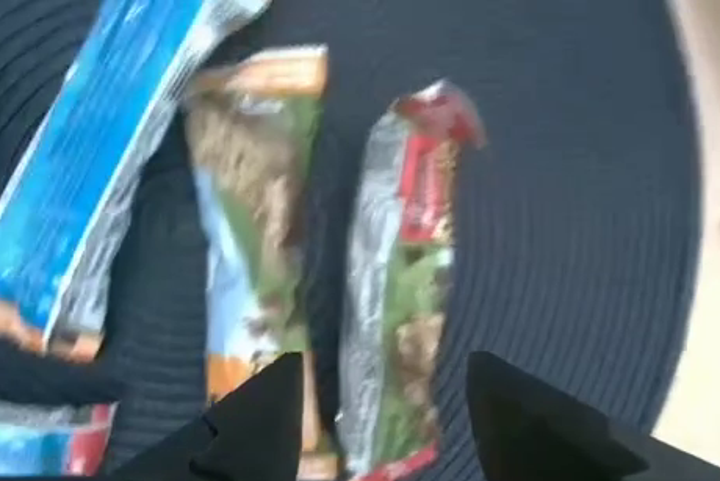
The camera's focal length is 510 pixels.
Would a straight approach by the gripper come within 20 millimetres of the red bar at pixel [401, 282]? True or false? true
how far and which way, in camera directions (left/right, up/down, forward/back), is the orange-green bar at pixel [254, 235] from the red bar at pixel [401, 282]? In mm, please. 42 millimetres left, 13 millimetres up and 7 millimetres back
